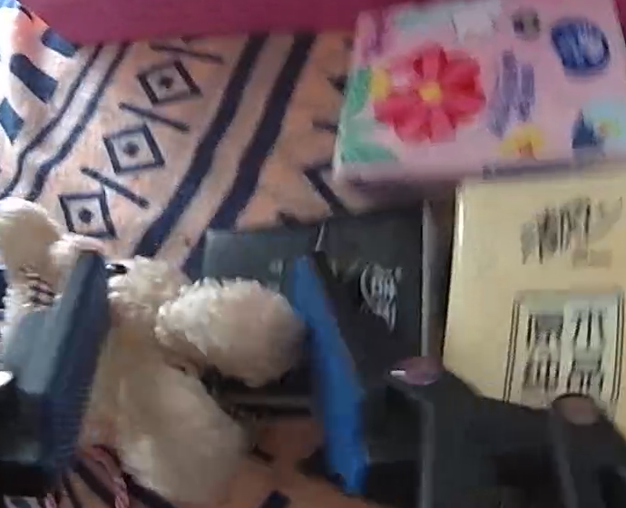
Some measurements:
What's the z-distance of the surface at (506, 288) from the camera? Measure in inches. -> Measured from the camera, the surface at (506, 288) is 4.2in away.
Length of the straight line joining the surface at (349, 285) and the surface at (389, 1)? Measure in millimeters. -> The straight-line distance between the surface at (349, 285) and the surface at (389, 1) is 89mm.
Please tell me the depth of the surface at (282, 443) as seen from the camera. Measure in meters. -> Looking through the camera, the surface at (282, 443) is about 0.138m away.
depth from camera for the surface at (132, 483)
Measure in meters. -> From the lens, the surface at (132, 483) is about 0.148m away.
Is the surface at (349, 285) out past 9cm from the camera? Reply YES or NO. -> YES
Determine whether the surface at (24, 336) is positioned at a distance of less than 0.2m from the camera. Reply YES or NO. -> YES
